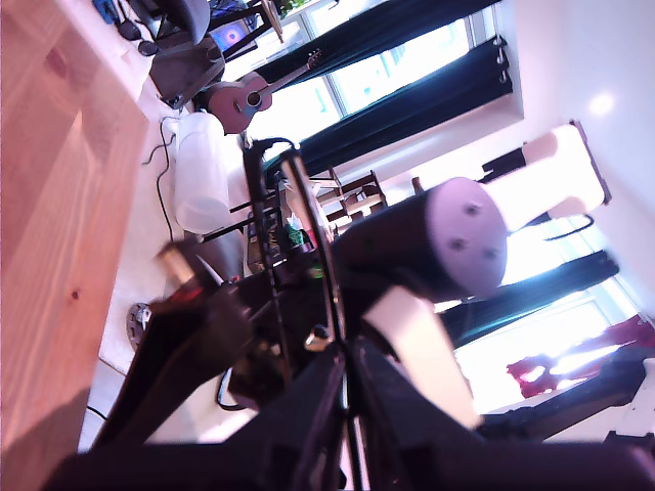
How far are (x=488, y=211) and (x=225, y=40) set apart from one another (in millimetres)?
2936

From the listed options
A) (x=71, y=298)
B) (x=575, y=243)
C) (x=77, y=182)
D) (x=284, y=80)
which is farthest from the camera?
(x=575, y=243)

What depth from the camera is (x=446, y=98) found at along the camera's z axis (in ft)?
12.337

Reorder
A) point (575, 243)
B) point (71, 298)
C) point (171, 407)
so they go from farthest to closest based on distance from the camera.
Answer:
point (575, 243), point (71, 298), point (171, 407)

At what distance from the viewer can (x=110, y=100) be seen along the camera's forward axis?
1.637ft

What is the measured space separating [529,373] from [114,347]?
2.984 m

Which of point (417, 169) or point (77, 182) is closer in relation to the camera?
point (77, 182)

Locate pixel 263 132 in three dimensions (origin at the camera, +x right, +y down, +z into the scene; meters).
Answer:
(-0.619, -1.033, 4.031)

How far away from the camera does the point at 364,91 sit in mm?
3828

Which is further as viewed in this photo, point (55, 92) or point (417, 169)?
point (417, 169)

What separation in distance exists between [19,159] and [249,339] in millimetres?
261

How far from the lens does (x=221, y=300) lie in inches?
7.49

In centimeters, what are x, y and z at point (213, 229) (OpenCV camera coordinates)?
(-65.4, -11.6, 249.6)

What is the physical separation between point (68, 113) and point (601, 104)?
3.183m

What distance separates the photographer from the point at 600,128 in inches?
116.83

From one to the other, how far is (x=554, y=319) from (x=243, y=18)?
3113mm

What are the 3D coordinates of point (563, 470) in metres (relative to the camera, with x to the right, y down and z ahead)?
(0.026, 0.025, 0.053)

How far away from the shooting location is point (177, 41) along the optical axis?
2.260 meters

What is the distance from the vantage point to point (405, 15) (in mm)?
3246

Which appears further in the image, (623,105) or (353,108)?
(353,108)

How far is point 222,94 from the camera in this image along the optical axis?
309.6 centimetres

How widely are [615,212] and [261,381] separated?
11.833ft

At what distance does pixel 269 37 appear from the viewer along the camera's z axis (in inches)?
121.67
